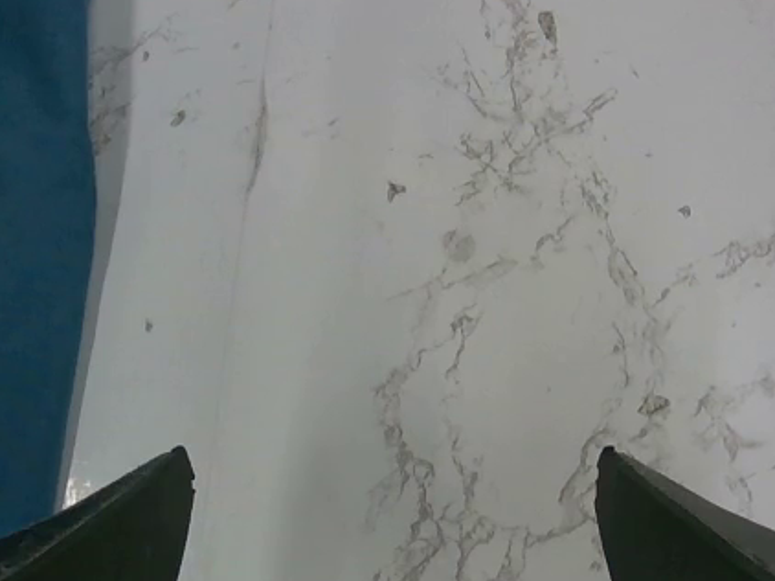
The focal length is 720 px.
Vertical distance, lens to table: 25.4 centimeters
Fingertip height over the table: 10.5 centimeters
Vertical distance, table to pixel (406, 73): 0.0 centimeters
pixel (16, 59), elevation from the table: 1.9 centimeters
